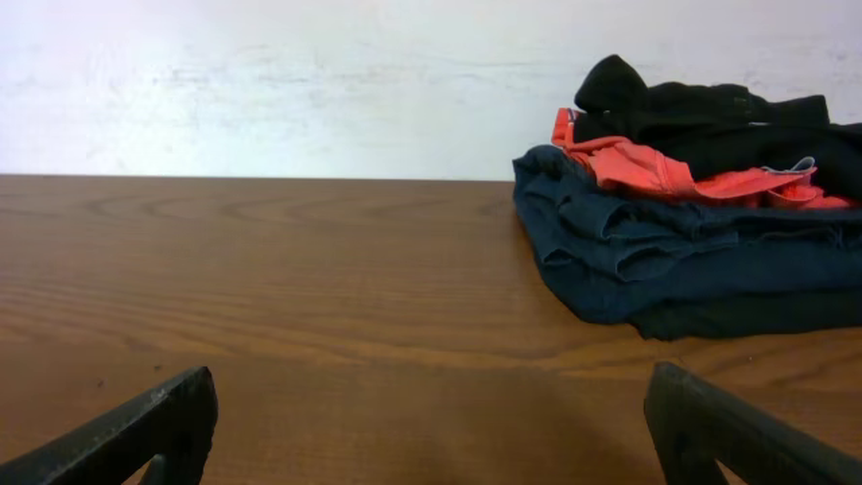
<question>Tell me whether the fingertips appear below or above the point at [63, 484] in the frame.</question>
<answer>above</answer>
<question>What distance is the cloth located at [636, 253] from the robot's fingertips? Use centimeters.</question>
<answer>about 28.8 cm</answer>
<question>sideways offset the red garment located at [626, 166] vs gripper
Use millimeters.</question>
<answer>right 163 mm</answer>
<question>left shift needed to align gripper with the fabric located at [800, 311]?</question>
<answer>nope</answer>
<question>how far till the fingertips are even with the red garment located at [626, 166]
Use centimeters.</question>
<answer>about 28.1 cm</answer>
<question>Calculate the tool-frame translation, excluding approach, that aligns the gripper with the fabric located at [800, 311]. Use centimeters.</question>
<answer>right 28.7 cm, down 11.8 cm</answer>
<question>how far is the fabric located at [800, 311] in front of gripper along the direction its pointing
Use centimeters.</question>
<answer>about 21.2 cm</answer>
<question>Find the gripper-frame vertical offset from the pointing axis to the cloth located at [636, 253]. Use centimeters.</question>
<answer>down 7.6 cm</answer>
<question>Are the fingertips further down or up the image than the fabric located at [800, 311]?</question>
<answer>down</answer>
